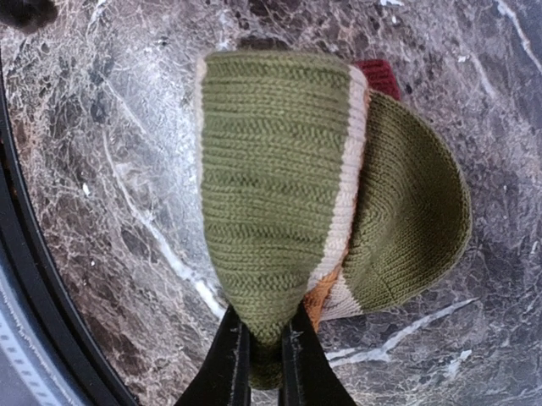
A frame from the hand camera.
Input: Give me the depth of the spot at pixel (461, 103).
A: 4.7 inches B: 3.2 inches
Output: B
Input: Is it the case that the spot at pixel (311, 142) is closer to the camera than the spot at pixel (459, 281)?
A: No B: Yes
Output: B
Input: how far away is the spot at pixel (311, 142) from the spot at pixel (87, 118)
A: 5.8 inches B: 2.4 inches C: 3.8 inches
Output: C
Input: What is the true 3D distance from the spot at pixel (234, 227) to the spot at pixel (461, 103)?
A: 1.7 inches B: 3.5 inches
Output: B
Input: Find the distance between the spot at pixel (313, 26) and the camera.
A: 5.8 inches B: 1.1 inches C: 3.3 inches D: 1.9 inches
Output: C
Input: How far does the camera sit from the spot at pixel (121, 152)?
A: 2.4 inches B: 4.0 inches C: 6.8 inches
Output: B
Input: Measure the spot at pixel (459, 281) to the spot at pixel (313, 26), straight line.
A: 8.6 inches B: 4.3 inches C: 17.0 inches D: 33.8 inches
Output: B
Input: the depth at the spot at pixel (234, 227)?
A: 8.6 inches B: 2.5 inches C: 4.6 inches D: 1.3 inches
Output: B
